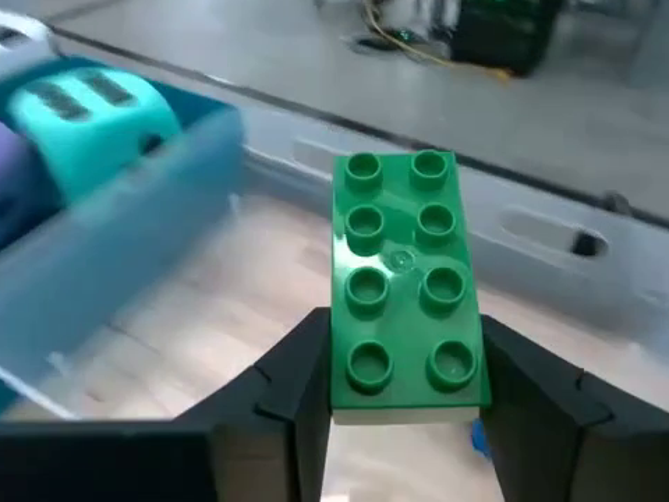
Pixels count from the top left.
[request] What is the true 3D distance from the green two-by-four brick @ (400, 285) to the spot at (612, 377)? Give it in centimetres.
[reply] 20.8
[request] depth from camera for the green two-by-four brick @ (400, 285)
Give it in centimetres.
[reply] 10.2
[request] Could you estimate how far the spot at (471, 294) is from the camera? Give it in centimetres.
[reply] 9.9
